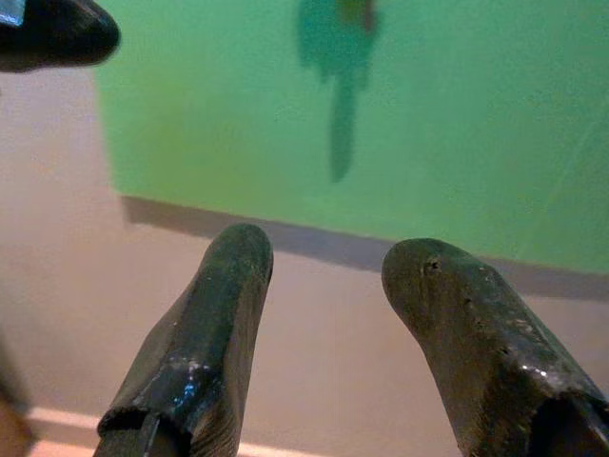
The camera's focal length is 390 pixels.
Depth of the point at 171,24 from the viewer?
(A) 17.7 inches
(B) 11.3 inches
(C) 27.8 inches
B
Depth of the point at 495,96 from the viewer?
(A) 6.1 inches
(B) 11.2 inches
B
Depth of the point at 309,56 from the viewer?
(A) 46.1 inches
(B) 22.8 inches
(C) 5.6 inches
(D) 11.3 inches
D
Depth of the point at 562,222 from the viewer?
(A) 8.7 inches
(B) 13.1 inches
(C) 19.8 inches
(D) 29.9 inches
B
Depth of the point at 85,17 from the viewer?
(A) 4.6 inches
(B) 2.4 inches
A
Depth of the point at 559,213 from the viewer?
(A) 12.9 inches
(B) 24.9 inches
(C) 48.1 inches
A
